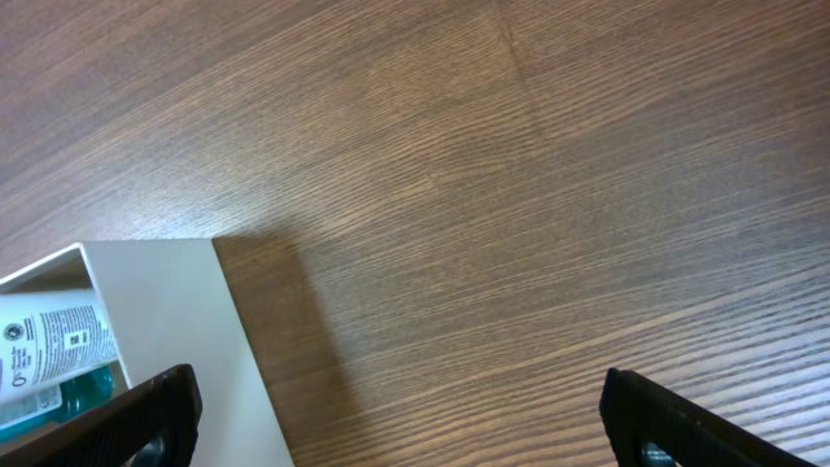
remaining stroke from the jaw tips to the box at pixel <153, 278> (cm)	13.6
left/right shift for the box at pixel <153, 278> (cm; positive means right)	-14.9
